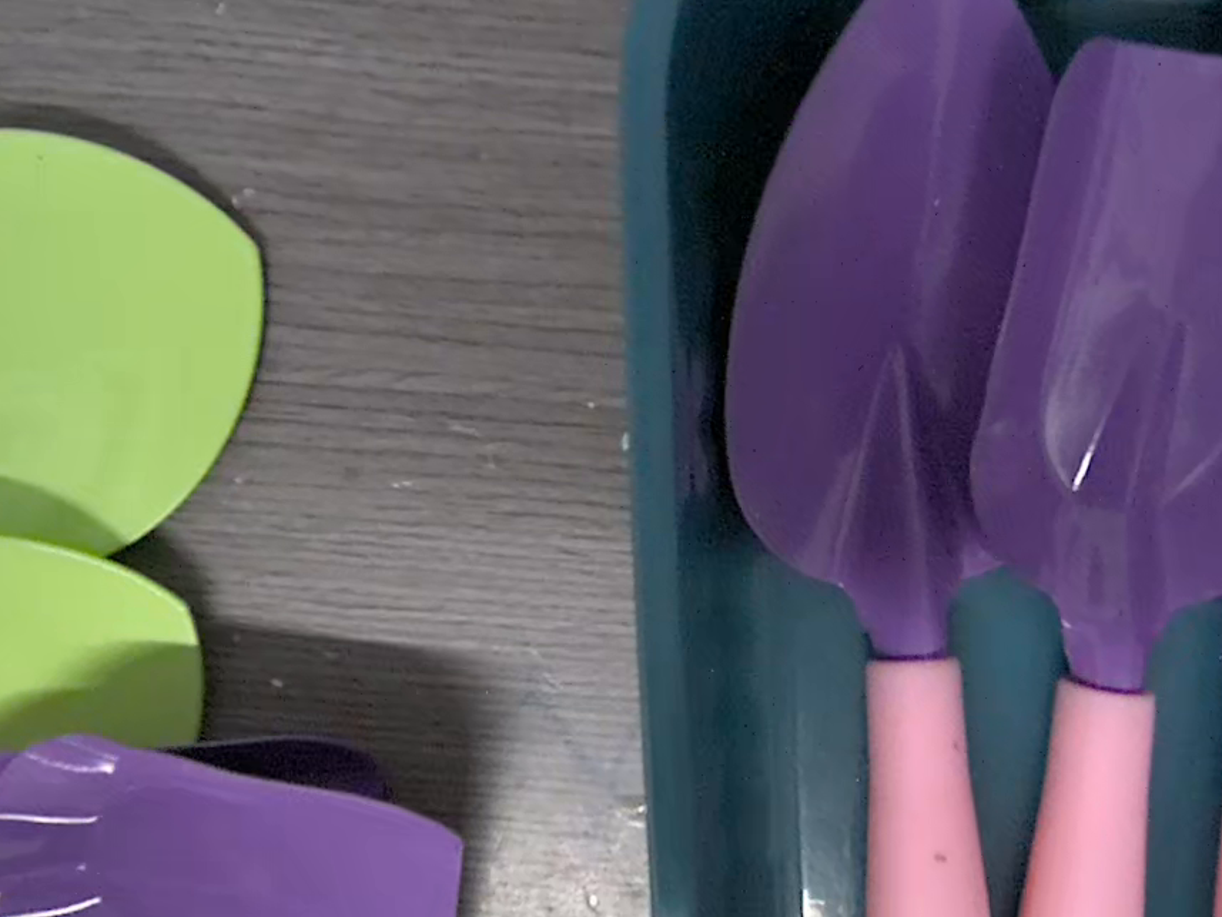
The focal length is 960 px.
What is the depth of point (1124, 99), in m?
0.137
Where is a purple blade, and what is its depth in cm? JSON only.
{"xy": [887, 230], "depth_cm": 14.5}
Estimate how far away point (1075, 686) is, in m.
0.166
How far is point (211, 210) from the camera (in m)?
0.171
